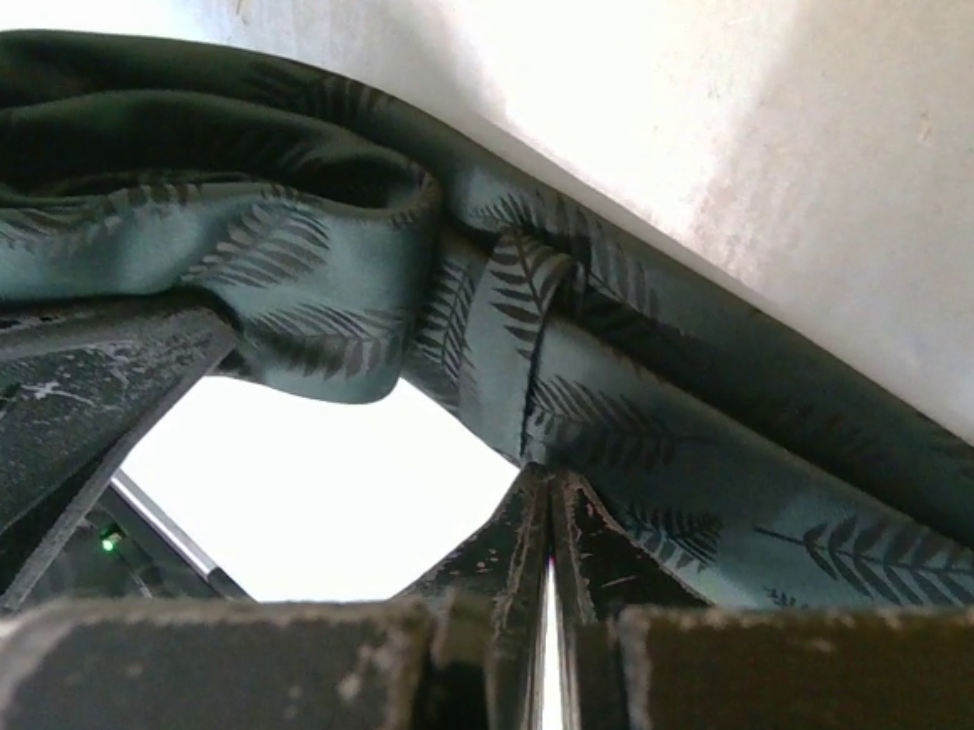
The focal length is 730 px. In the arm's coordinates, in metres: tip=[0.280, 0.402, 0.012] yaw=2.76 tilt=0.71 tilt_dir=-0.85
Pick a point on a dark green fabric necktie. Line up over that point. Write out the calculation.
Dark green fabric necktie: at (133, 165)
Spot straight below the gripper: (560, 464)
Gap right in the picture ≈ -0.055 m
Gap up in the picture ≈ 0.064 m
Picture right, in the arm's axes = (cos(yaw), sin(yaw)) = (cos(2.76), sin(2.76)) = (-0.928, 0.372)
Picture up, in the arm's axes = (-sin(yaw), cos(yaw)) = (-0.372, -0.928)
Move = gap right * picture right + gap up * picture up = -0.055 * (-0.928, 0.372) + 0.064 * (-0.372, -0.928) = (0.027, -0.080) m
Target = tip + move = (0.280, 0.402) + (0.027, -0.080) = (0.307, 0.322) m
Length of the move = sqrt(0.027^2 + (-0.080)^2) = 0.084 m
Lined up to begin with (within 0.02 m)? 0.084 >= 0.02, so no
